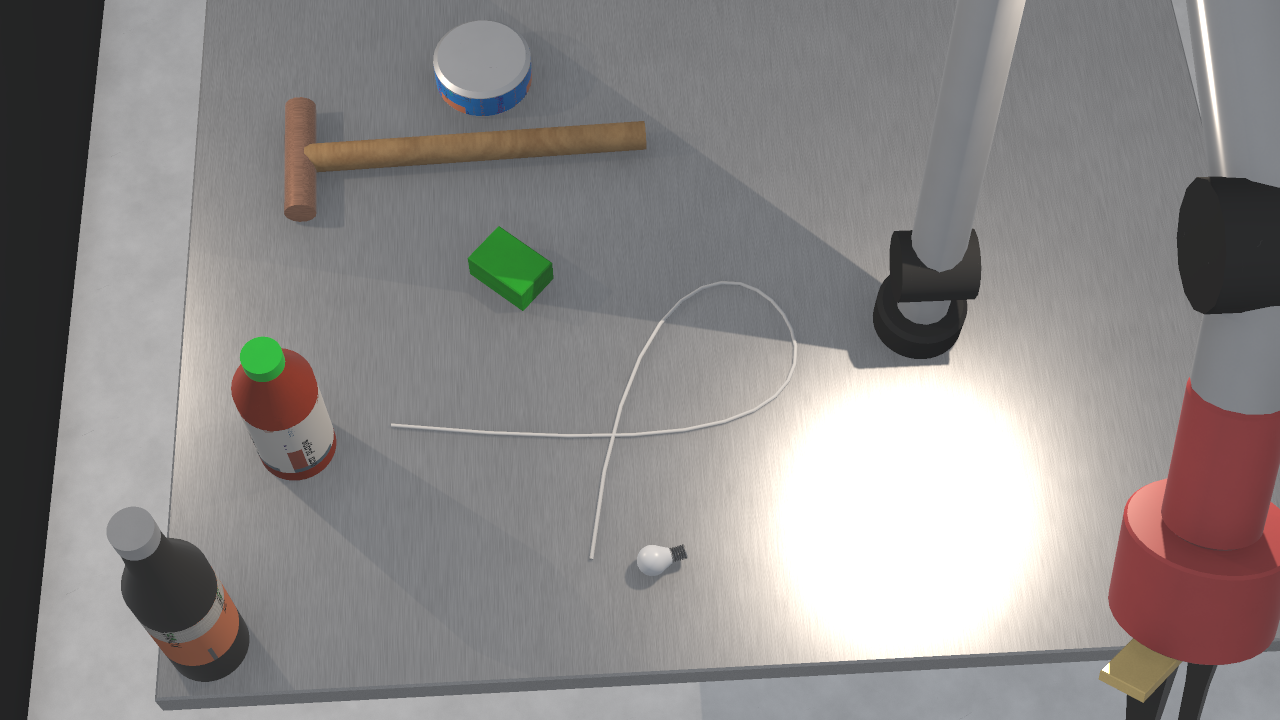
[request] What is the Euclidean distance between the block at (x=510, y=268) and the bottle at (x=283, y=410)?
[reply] approximately 25 cm
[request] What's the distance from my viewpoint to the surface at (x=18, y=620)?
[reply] approximately 193 cm
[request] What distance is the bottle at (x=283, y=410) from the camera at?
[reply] approximately 125 cm
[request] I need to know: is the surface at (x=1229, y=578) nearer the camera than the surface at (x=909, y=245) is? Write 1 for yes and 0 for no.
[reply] 1
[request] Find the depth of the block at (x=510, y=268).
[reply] approximately 140 cm
